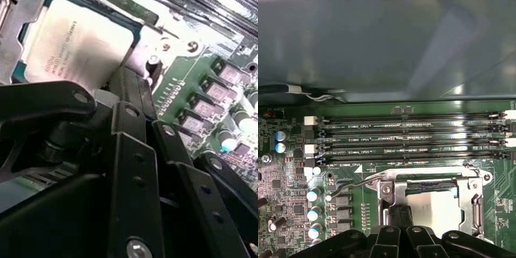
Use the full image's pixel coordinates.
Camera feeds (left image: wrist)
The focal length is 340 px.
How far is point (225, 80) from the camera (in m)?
0.161
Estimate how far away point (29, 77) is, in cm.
16.0
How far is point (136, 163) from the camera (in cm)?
9.2
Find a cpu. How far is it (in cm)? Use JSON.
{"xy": [74, 40], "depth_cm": 14.9}
